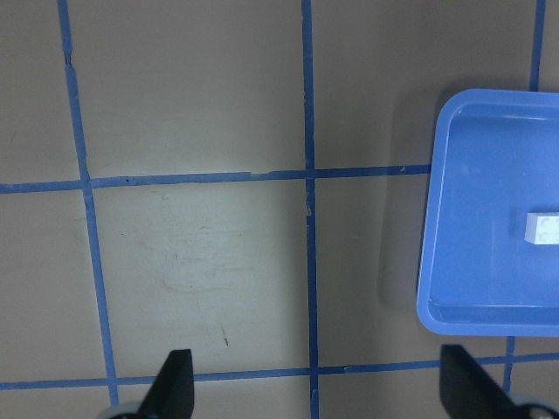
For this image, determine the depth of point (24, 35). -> Roughly 40.6 cm.
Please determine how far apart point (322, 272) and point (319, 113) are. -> Straight line: 18.0 cm.
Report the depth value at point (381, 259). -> Estimated at 46.7 cm.
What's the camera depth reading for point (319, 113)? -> I'd estimate 43.2 cm.
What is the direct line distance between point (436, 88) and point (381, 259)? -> I'd say 19.6 cm.
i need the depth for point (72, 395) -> Looks like 48.9 cm.
